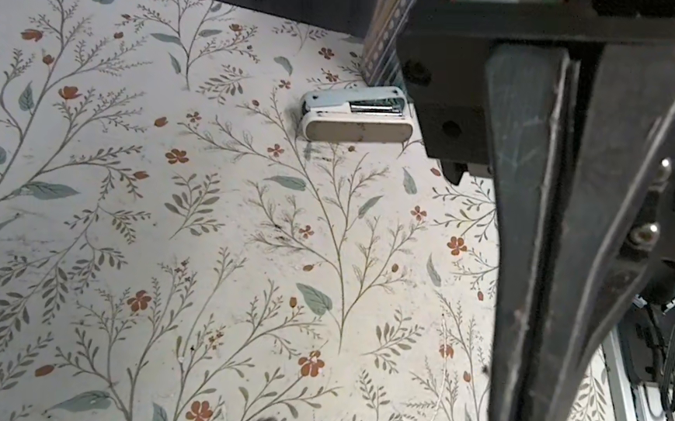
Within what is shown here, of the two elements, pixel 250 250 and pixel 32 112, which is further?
pixel 32 112

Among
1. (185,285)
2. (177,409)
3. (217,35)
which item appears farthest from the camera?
(217,35)

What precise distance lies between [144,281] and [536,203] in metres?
0.37

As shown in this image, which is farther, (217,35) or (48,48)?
(217,35)

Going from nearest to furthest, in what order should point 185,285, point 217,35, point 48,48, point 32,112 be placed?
1. point 185,285
2. point 32,112
3. point 48,48
4. point 217,35

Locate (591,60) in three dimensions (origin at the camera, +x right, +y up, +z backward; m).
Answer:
(0.058, 0.033, -0.111)

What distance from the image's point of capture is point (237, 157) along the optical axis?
502 mm

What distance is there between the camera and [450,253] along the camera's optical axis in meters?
0.46

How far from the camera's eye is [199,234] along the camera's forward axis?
453mm

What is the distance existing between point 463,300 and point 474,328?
0.03 m

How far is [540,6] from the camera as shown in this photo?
12.1cm

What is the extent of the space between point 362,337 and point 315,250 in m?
0.08

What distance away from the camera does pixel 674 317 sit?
1.426ft

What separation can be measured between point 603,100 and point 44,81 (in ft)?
1.70

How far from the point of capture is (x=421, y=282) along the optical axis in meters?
0.45

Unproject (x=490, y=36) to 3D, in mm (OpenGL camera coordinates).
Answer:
(38, 40, -123)

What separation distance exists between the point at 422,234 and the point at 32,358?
286 millimetres

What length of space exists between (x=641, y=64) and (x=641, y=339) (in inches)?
16.00

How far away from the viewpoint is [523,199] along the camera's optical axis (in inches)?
4.10

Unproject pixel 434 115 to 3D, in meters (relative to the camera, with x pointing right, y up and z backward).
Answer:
(0.029, 0.026, -0.149)

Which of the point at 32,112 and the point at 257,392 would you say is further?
the point at 32,112

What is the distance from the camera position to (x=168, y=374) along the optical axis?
388 mm

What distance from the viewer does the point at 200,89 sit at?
0.54 meters
